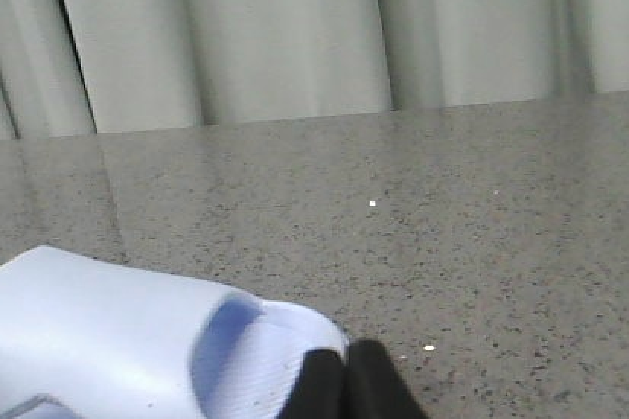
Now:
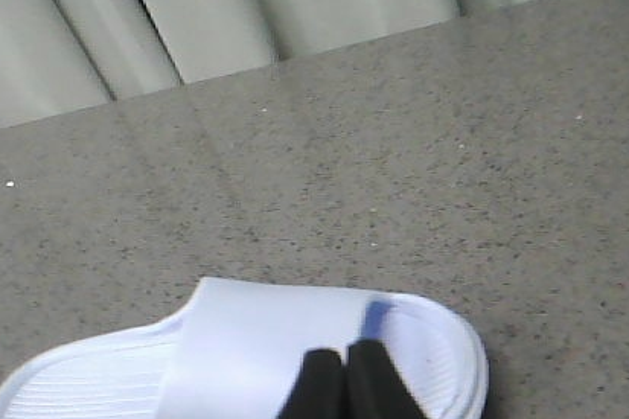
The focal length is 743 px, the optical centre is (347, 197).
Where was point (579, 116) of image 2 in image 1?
[496, 191]
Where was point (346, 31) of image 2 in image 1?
[277, 108]
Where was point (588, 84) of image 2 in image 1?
[509, 168]
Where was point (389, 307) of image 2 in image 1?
[255, 315]
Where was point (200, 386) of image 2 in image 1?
out of view
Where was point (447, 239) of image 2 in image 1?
[337, 276]
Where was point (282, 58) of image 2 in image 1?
[207, 123]
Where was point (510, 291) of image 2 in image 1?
[396, 326]
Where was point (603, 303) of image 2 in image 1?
[496, 344]
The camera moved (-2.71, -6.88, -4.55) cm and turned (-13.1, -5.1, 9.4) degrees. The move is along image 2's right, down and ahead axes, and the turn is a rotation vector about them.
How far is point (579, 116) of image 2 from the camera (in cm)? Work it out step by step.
In image 1: (496, 191)
Lens distortion: small
Without the rotation = (496, 191) rotated by (13.1, 5.1, -9.4) degrees = (555, -15)
Shift in y = -15 - 116 = -131 px
Pixels from centre = -15 - 197 = -212 px
Depth = (focal length · move down - pixels from centre · move ahead) / shift = (743 · (-6.88) - (-212) · (-4.55)) / (-131) = (-5111.84 - 964.6) / (-131) = -6076.44 / (-131) = 46.4 cm
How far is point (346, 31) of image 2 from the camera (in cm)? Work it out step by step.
In image 1: (277, 108)
Lens distortion: small
Without the rotation = (277, 108) rotated by (13.1, 5.1, -9.4) degrees = (313, -63)
Shift in y = -63 - 31 = -94 px
Pixels from centre = -63 - 197 = -260 px
Depth = (focal length · move down - pixels from centre · move ahead) / shift = (743 · (-6.88) - (-260) · (-4.55)) / (-94) = (-5111.84 - 1183) / (-94) = -6294.84 / (-94) = 67.0 cm
